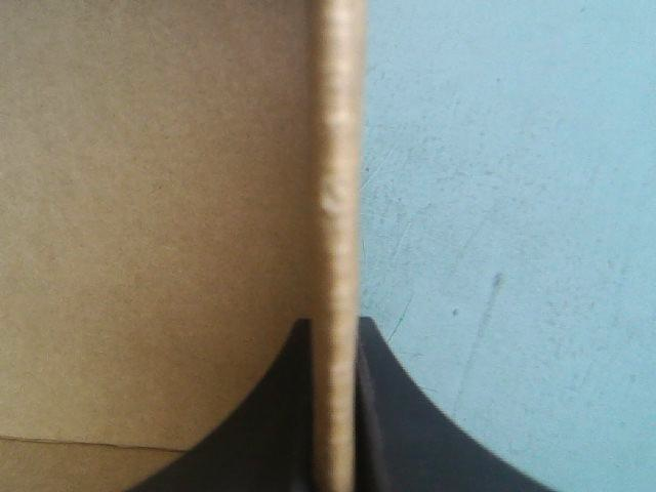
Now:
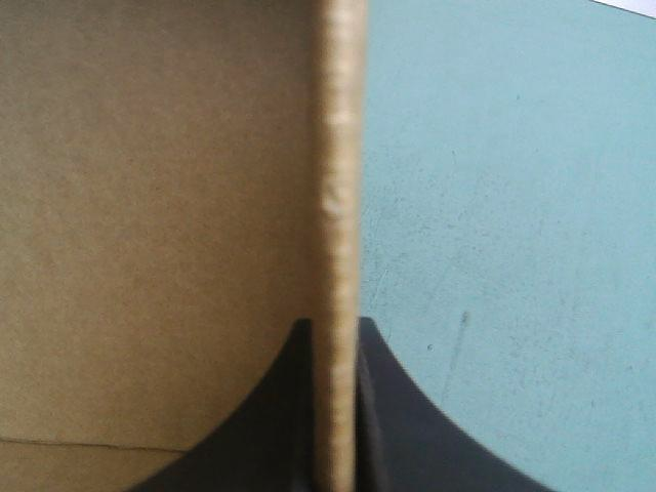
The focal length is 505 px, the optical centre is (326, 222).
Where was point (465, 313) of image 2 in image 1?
[499, 274]
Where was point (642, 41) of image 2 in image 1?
out of view
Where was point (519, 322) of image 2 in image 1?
[559, 286]
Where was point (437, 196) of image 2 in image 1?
[474, 135]
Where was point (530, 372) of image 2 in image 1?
[567, 342]
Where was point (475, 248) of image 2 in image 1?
[515, 199]
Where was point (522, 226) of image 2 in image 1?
[573, 173]
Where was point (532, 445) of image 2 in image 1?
[562, 420]
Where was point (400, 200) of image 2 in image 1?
[430, 139]
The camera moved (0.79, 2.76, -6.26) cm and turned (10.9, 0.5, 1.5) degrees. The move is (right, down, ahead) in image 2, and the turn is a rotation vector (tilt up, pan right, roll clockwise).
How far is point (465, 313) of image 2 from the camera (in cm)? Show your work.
In image 1: (499, 274)
Lens distortion: small
With the camera's turn undone = (499, 274) rotated by (-10.9, -0.5, -1.5) degrees = (503, 369)
Parallax in y = 369 - 313 = 56 px
Pixels from centre = 369 - 222 = 147 px
Depth = (focal length * move down - pixels from centre * move ahead) / parallax = (505 * 2.76 - 147 * (-6.26)) / 56 = (1393.8 - (-920.22)) / 56 = 2314.02 / 56 = 41.3 cm
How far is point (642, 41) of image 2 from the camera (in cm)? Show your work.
In image 1: out of view, so can't triangulate
Depth by eye ~ 49.5 cm
